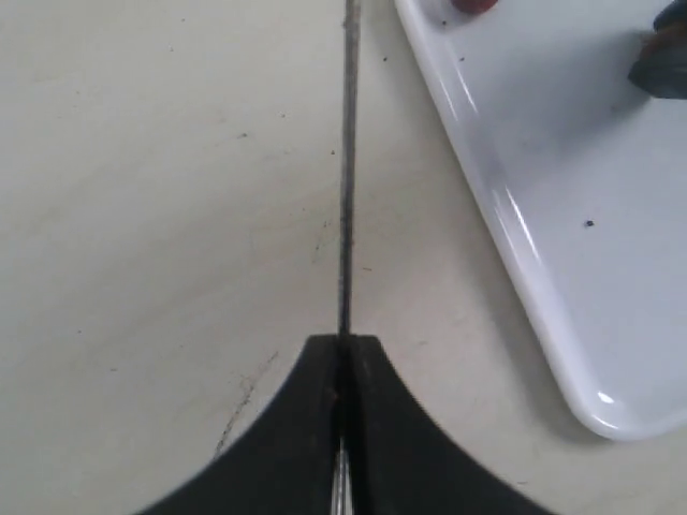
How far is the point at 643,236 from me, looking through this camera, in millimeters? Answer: Roughly 257 mm from the viewpoint.
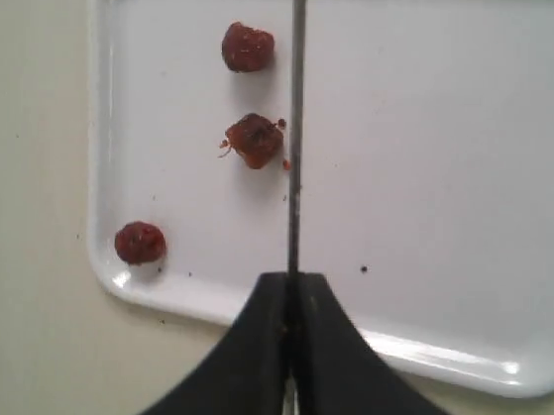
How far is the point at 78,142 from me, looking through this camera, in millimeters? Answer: Roughly 287 mm from the viewpoint.
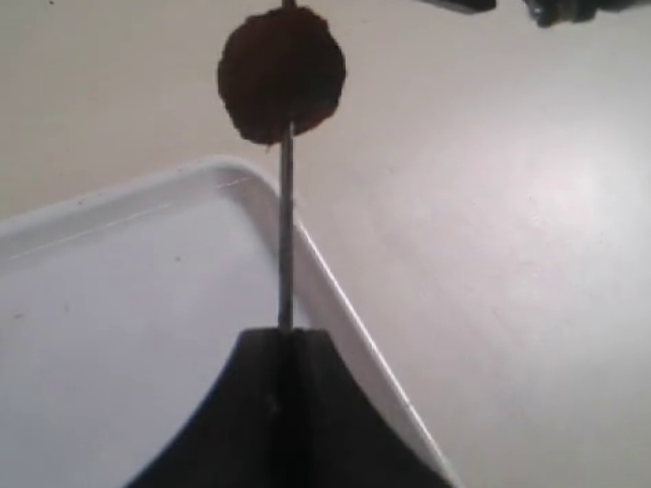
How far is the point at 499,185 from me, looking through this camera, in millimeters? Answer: Roughly 437 mm from the viewpoint.
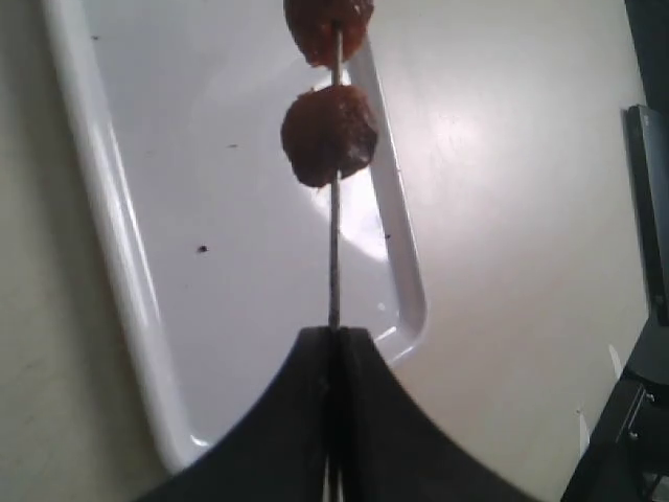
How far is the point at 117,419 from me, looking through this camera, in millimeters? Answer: Roughly 207 mm from the viewpoint.
